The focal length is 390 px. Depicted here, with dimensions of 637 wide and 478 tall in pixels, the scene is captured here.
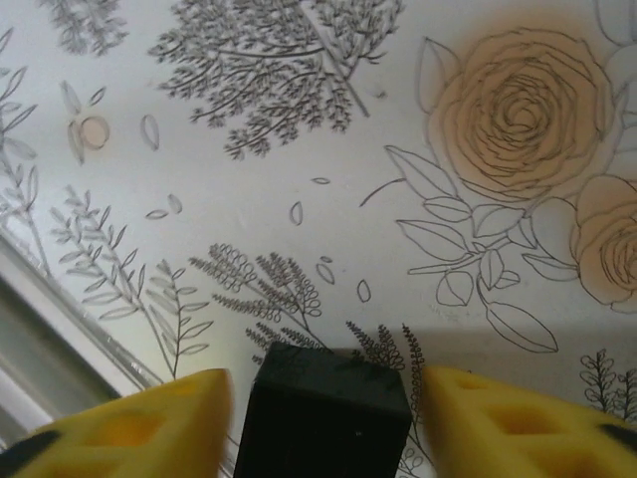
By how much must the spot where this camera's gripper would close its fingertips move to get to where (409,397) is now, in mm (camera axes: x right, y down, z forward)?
(21, 5, 5)

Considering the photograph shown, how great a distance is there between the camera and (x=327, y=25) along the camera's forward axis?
86 millimetres

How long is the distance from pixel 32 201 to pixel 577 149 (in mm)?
130

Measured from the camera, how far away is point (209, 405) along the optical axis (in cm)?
7.7

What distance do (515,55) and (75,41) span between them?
3.93 inches

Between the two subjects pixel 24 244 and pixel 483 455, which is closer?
pixel 483 455

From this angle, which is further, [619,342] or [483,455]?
[619,342]

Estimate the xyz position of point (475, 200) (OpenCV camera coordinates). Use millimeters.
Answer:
(36, -9, 90)

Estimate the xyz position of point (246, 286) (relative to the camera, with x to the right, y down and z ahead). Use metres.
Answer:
(-0.018, 0.012, 0.095)

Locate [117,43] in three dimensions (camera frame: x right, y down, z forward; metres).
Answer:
(-0.047, -0.045, 0.088)

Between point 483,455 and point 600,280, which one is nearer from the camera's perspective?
point 483,455

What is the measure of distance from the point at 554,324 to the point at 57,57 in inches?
5.26

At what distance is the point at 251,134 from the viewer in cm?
9.0

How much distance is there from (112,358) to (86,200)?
41 mm

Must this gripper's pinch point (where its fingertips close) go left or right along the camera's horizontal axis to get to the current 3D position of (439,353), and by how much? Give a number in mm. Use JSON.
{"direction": "right", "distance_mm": 28}

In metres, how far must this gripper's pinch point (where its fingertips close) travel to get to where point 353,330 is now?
0.01

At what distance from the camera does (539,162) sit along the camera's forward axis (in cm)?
8.8

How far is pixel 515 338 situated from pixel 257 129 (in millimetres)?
79

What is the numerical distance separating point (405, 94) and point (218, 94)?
1.69 inches

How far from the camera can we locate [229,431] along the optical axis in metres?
0.10

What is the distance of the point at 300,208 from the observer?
92 mm

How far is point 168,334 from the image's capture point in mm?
98

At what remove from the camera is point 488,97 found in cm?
8.6

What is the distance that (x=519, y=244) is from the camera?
0.09m
